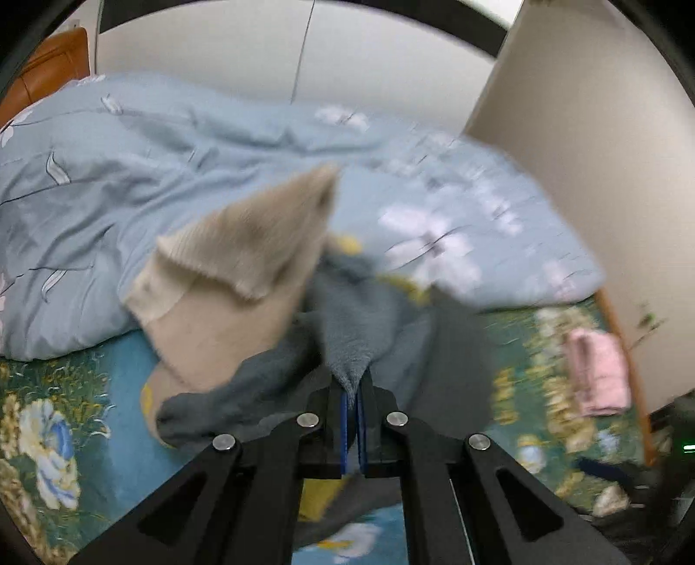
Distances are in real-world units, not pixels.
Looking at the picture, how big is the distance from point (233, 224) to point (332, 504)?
11.69 inches

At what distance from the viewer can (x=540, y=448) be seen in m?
0.33

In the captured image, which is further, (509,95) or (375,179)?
(509,95)

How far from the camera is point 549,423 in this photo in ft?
1.20

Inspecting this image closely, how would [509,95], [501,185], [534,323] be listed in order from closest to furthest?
[534,323], [501,185], [509,95]

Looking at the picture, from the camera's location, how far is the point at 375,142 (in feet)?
2.43

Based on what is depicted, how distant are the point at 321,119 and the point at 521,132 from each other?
1980 mm

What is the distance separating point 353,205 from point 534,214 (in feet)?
2.09

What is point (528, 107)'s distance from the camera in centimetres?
146.5

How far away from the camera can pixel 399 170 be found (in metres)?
0.64

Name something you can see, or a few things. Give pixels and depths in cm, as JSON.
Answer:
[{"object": "beige fuzzy sweater", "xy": [235, 278], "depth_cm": 29.4}]

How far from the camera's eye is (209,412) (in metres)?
0.21

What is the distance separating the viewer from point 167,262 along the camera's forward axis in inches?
11.19

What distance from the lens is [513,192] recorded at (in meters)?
0.75

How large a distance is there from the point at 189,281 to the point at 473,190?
0.74 metres

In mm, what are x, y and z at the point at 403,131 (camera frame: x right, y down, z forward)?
(219, -622, 875)

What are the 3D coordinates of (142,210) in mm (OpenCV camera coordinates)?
(-370, -151, 362)

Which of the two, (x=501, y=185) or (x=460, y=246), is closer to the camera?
(x=460, y=246)
